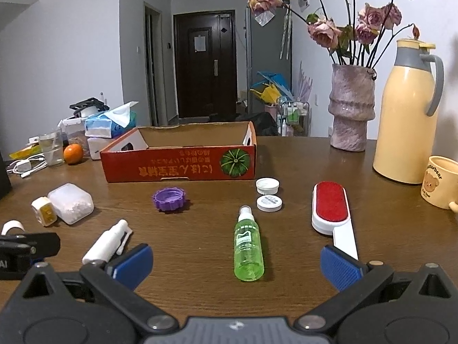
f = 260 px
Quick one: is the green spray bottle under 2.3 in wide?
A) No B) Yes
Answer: B) Yes
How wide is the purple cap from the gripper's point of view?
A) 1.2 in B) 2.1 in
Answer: B) 2.1 in
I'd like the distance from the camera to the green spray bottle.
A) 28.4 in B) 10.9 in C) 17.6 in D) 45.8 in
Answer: B) 10.9 in
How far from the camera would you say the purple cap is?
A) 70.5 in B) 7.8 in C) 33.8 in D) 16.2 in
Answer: D) 16.2 in
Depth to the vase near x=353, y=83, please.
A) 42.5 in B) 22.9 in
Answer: B) 22.9 in
